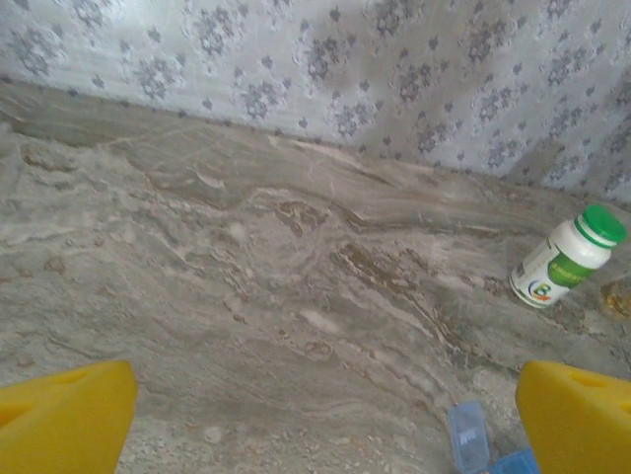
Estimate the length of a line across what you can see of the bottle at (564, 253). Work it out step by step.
True span ≈ 4.9 cm
Edges: (550, 235), (583, 278)
Span in the image = √((583 − 550)² + (278 − 235)²) = 54 px
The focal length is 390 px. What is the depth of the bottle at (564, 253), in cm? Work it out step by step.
Distance from the camera = focal length × true span ÷ span in the image = 390 × 4.9 ÷ 54 = 35.4 cm
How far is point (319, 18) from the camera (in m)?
0.398
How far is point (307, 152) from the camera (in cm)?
47.0
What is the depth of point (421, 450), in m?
0.265
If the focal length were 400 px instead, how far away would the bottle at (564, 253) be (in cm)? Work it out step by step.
Distance from the camera = focal length × true span ÷ span in the image = 400 × 4.9 ÷ 54 = 36.3 cm
